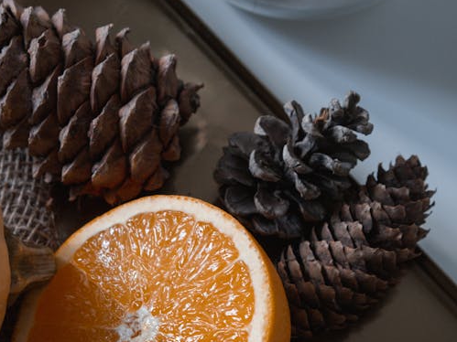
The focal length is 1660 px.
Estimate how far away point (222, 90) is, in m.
0.49
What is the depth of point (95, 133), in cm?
46.0
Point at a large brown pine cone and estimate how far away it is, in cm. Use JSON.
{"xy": [59, 93], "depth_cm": 45.8}
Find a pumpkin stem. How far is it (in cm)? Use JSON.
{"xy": [27, 265], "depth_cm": 45.6}
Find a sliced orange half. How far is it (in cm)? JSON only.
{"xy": [153, 336], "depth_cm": 45.5}
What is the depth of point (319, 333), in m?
0.47
